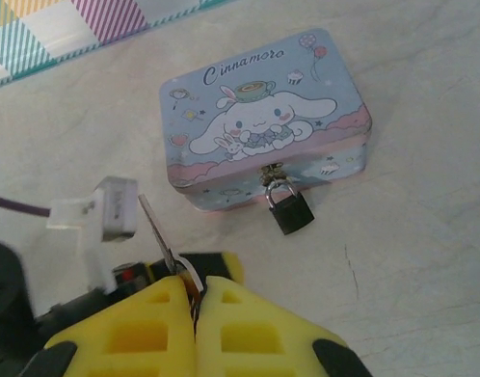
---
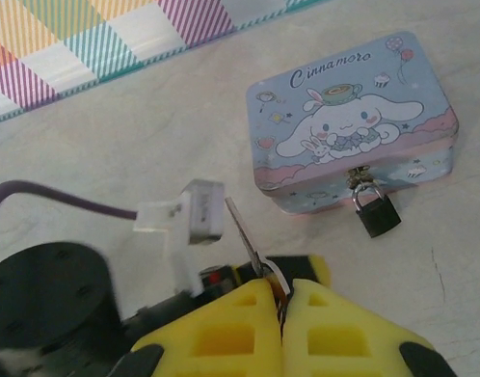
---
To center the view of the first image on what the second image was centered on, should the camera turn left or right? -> left
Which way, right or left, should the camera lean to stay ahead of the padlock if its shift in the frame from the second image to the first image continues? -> left
